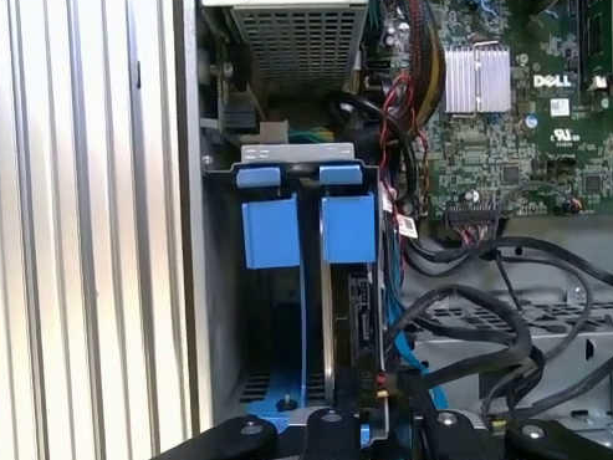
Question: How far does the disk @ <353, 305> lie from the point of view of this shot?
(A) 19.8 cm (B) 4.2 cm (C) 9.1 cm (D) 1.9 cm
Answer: A

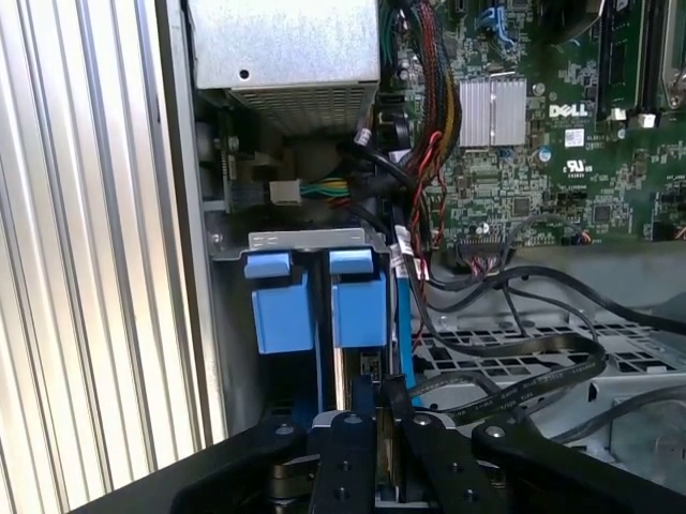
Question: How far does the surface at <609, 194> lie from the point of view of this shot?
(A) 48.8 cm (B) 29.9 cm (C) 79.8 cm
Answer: B

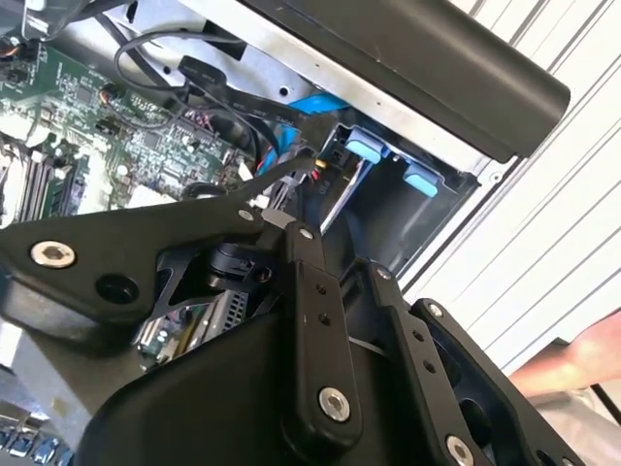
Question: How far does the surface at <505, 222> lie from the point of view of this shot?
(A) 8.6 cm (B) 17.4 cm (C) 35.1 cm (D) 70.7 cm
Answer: C

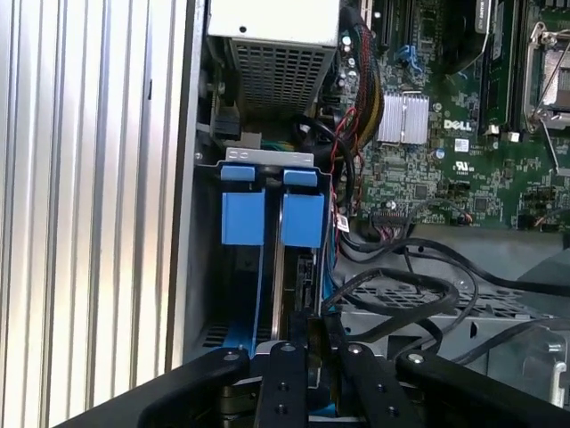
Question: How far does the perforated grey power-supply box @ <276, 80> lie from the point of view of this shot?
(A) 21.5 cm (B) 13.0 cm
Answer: A

